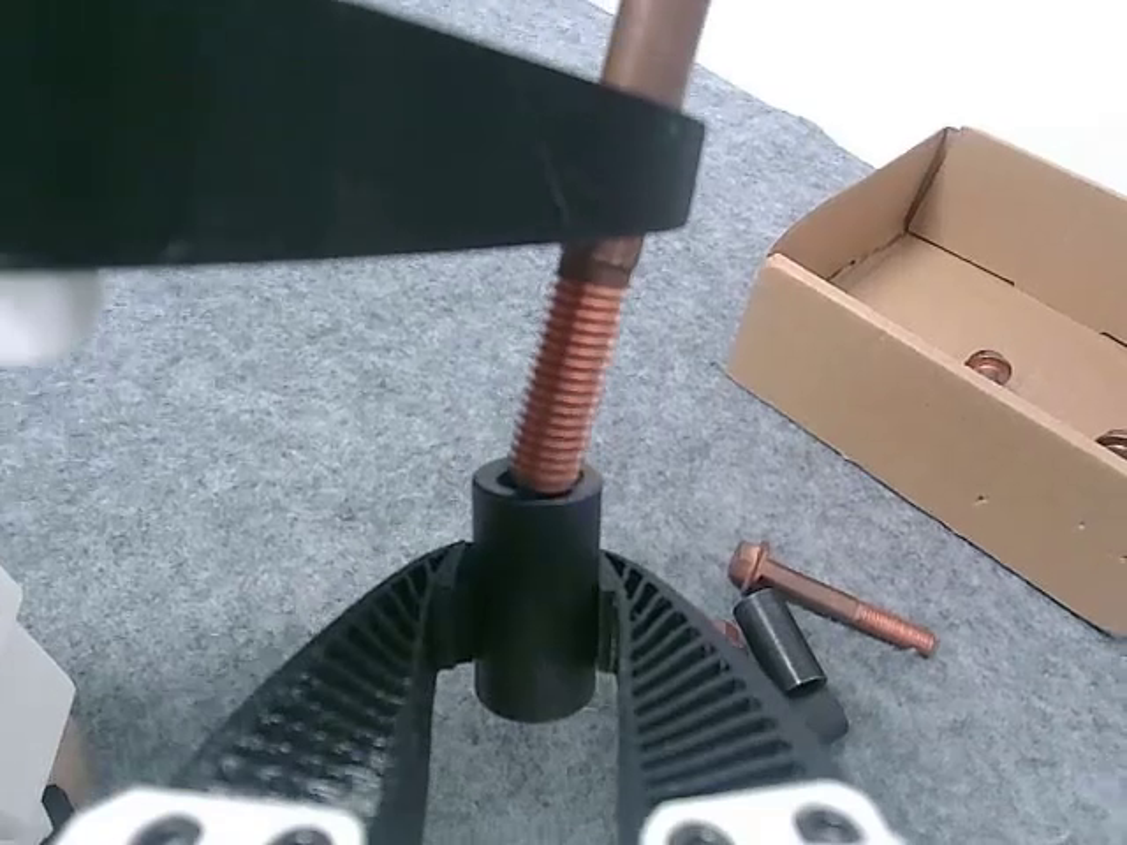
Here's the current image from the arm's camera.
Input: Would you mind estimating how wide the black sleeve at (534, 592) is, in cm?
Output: 2.2
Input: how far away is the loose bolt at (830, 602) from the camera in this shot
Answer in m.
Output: 0.283
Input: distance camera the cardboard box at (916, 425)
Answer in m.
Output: 0.308
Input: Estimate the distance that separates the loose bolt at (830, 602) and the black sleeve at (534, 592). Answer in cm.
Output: 19.6
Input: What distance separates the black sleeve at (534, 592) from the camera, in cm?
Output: 11.6
